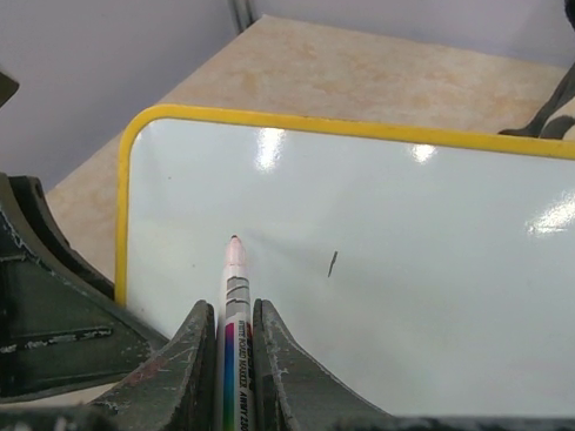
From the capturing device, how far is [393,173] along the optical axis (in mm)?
200

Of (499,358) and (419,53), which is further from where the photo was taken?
(419,53)

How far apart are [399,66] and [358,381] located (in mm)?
531

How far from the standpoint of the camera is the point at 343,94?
0.648 meters

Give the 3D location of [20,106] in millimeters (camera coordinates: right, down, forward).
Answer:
(-330, -135, 612)

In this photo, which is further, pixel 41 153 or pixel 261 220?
pixel 41 153

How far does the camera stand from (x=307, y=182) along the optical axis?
215mm

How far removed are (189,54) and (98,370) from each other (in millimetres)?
677

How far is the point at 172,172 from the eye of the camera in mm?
236

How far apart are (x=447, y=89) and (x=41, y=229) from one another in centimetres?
51.0

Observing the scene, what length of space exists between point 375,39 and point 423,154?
22.69 inches

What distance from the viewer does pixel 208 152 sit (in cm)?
22.9

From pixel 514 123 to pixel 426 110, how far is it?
0.094m

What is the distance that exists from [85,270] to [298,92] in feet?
1.566

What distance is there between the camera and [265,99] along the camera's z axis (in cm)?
67.3

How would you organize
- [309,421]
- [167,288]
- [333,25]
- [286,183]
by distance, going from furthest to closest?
1. [333,25]
2. [167,288]
3. [286,183]
4. [309,421]

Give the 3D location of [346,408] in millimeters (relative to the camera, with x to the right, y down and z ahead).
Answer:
(9, 29, 75)

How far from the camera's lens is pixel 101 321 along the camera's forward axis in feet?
0.707

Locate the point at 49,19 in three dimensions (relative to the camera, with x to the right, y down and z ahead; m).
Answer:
(-0.289, -0.239, 0.608)

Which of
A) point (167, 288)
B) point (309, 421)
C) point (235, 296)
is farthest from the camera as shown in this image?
point (167, 288)

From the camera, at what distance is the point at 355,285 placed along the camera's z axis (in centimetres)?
21.4

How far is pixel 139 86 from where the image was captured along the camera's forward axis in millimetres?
747

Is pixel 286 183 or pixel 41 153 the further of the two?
pixel 41 153
